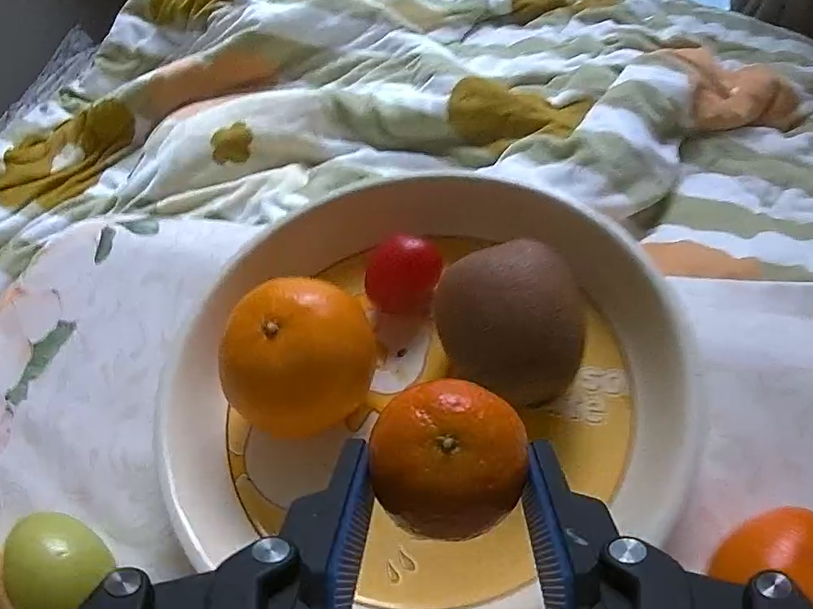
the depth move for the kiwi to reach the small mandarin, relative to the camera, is closer
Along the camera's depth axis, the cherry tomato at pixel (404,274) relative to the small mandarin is farther.
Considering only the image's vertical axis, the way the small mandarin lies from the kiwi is down.
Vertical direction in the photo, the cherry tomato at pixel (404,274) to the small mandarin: down.
